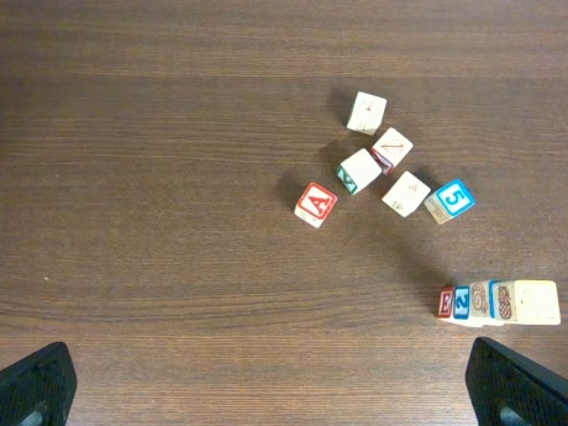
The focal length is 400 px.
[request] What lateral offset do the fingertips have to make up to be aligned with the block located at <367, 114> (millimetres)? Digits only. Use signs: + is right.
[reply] 95
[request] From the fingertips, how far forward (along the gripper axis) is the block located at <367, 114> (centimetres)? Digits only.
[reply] 34.5
